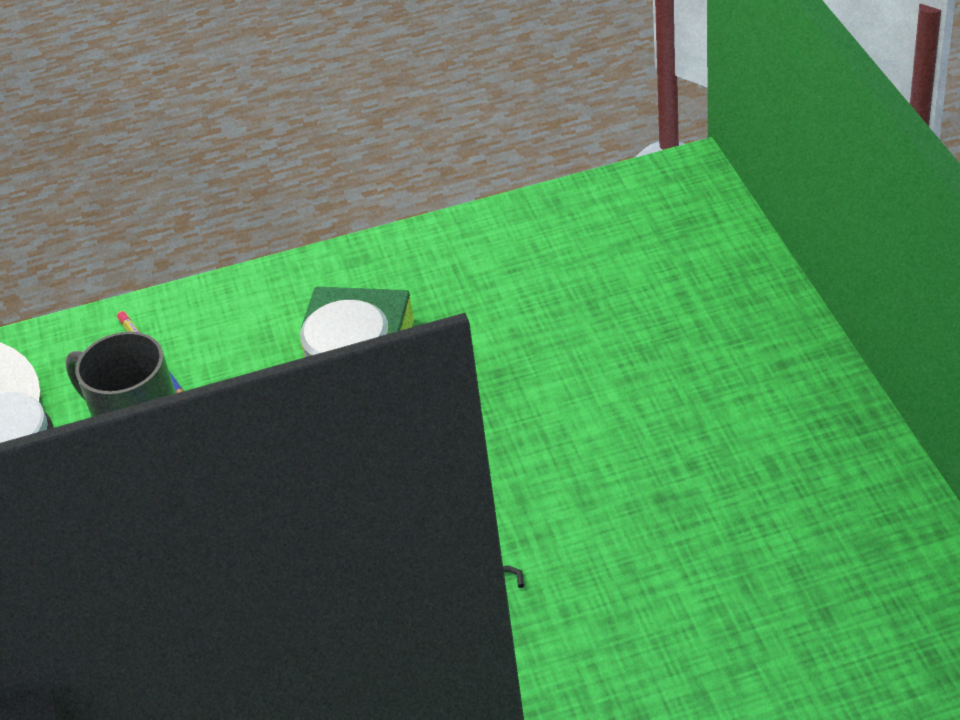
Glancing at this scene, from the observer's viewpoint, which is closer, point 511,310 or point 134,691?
point 134,691

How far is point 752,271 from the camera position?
1604 mm

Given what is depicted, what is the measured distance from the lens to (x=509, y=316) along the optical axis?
1592 millimetres

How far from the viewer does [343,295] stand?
1.58 meters

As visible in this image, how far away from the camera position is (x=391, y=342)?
89.9 centimetres

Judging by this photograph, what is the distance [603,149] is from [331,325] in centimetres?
186.7

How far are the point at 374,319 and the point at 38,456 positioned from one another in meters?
0.59

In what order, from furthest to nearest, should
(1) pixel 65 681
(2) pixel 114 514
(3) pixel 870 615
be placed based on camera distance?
1. (3) pixel 870 615
2. (1) pixel 65 681
3. (2) pixel 114 514

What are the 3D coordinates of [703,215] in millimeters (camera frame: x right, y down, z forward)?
(215, -139, 1667)

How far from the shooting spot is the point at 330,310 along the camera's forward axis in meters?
1.46

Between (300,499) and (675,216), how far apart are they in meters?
0.80

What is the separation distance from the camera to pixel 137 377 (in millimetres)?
1516

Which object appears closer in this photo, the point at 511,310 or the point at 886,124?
the point at 886,124

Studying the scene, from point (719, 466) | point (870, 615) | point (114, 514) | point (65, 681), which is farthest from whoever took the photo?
point (719, 466)

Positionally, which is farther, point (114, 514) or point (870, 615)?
point (870, 615)

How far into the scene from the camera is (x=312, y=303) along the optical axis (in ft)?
5.17

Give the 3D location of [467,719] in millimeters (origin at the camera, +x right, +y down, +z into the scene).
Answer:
(-8, 237, 1143)

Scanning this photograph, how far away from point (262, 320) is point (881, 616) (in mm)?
635

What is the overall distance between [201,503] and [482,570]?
19.3cm

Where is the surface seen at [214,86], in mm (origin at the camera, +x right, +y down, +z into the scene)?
(-537, -553, 3506)

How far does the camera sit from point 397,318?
1.55 meters

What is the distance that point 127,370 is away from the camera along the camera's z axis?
1508 millimetres

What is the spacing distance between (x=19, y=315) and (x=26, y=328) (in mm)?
1471
